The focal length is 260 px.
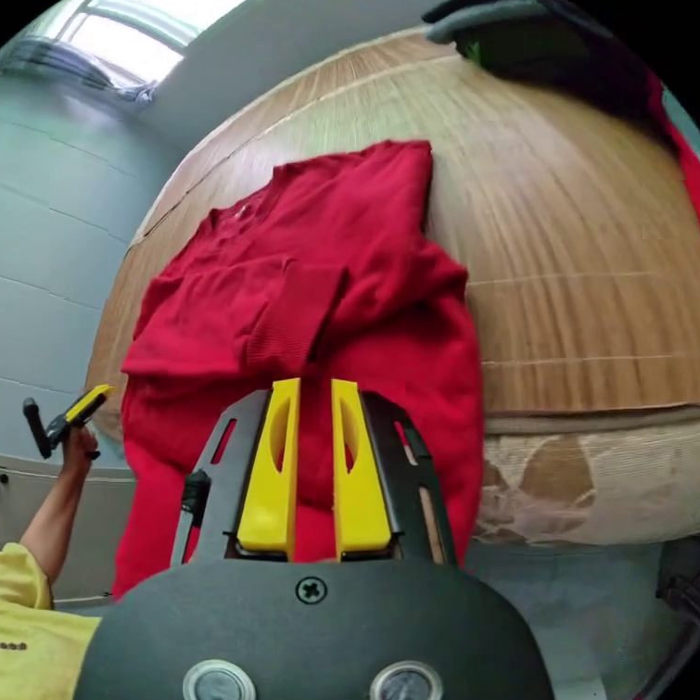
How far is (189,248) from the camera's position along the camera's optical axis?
21.54 inches

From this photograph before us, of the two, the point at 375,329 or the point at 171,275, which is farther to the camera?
the point at 171,275

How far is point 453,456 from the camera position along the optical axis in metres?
0.17

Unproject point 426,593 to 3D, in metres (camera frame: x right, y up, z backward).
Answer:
(0.018, -0.049, -0.037)

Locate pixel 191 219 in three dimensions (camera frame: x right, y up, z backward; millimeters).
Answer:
(-480, 435, -681)

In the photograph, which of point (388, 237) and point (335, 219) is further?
point (335, 219)

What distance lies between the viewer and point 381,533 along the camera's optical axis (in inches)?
2.25

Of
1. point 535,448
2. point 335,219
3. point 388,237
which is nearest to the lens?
point 535,448

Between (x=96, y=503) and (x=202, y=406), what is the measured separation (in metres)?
1.83

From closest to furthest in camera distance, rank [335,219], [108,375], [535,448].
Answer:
[535,448] → [335,219] → [108,375]

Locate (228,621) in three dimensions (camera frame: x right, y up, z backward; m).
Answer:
(-0.022, -0.052, -0.028)

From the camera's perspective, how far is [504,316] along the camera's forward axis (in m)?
0.21

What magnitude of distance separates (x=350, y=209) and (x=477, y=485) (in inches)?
12.72

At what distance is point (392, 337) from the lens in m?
0.23

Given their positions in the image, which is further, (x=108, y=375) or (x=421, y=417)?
(x=108, y=375)

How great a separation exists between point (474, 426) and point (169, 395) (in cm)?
46.2

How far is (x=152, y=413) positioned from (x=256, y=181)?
57.2cm

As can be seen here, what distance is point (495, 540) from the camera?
0.530ft

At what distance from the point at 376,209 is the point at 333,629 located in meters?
0.32

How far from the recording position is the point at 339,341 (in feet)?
0.83

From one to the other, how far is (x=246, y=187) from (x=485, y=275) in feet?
1.95

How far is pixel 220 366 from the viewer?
12.84 inches

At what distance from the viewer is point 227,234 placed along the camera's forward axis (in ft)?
1.57
